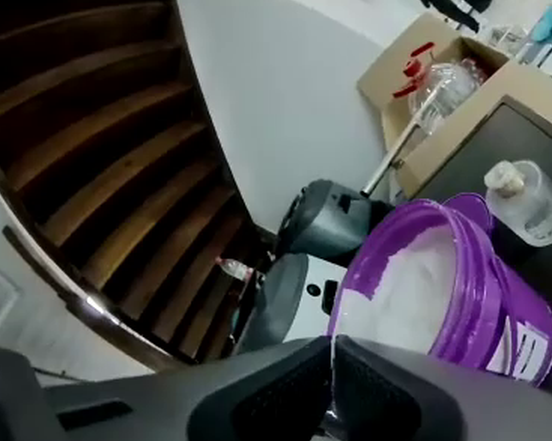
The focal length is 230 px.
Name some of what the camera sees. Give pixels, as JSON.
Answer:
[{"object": "small clear cup", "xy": [522, 197]}, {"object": "purple tub", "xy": [510, 300]}]

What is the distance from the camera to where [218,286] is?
1.850m

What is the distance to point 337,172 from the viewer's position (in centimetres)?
154.2

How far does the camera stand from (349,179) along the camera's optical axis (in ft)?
5.065

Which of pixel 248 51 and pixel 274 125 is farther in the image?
pixel 274 125

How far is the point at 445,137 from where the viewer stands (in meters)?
0.508

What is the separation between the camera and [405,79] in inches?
35.17

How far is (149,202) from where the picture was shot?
133.4cm

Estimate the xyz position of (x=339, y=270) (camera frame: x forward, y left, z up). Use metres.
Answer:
(0.878, -0.250, -0.202)

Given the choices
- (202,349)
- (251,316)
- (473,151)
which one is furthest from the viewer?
(202,349)

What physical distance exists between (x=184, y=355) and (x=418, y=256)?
1.704m

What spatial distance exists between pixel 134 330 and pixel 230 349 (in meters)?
0.900

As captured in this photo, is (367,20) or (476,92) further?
(367,20)

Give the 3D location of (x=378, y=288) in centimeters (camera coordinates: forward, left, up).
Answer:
(22.2, -10.8, -7.4)

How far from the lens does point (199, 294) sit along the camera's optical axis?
1638mm

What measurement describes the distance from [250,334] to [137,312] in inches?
33.86

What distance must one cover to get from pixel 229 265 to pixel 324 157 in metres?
0.975

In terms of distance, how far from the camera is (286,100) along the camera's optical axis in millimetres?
1351
